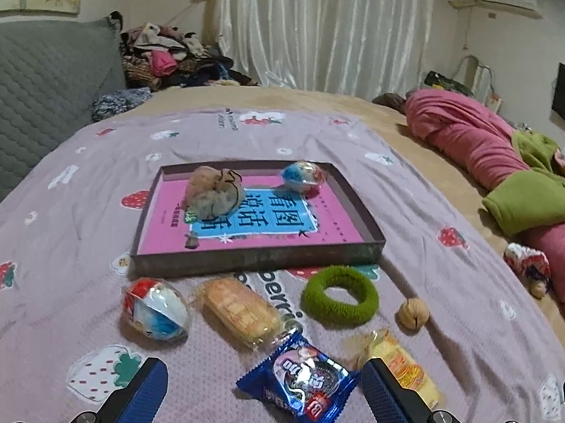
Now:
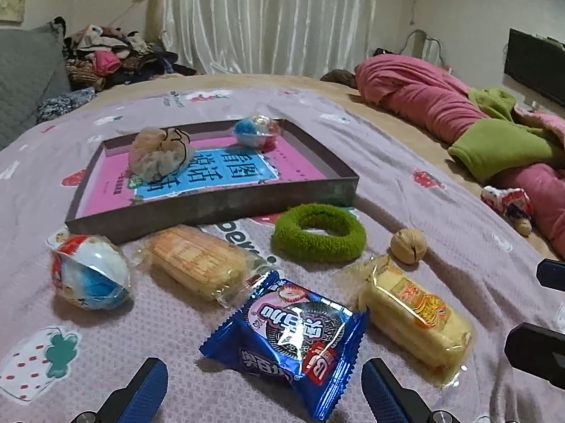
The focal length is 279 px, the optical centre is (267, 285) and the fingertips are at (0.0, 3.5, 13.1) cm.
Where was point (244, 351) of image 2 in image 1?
[267, 390]
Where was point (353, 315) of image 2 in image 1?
[349, 375]
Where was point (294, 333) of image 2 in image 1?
[303, 383]
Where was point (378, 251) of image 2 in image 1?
[386, 315]
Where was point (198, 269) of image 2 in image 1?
[241, 322]
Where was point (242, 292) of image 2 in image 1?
[272, 343]
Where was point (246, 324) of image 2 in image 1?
[271, 372]
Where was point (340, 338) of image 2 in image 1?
[335, 391]
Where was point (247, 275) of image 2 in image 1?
[277, 332]
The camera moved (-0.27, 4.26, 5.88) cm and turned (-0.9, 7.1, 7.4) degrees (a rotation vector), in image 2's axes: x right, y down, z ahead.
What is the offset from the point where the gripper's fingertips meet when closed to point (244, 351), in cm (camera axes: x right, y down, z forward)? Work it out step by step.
Same point in image 1: (267, 390)
Lens distortion: too large to triangulate
Depth ≈ 14.1 cm
Right of the camera = (x - centre x) × depth / focal length = (244 - 267) × 14.1 / 279 = -1.2 cm
Down from the camera = (y - centre y) × depth / focal length = (351 - 285) × 14.1 / 279 = 3.3 cm
Offset = (right, down, depth) - fingertips = (-1.2, 3.3, 14.1) - (0.0, 3.5, 13.1) = (-1.2, -0.2, 1.0) cm
Would closing now pinch that exact spot? maybe
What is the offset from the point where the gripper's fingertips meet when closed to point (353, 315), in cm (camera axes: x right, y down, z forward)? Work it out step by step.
Same point in image 1: (349, 375)
Lens distortion: too large to triangulate
Depth ≈ 14.7 cm
Right of the camera ≈ 4.8 cm
Down from the camera ≈ 1.7 cm
Offset = (right, down, depth) - fingertips = (4.8, 1.7, 14.7) - (0.0, 3.5, 13.1) = (4.8, -1.8, 1.6) cm
Would closing now pinch that exact spot? no
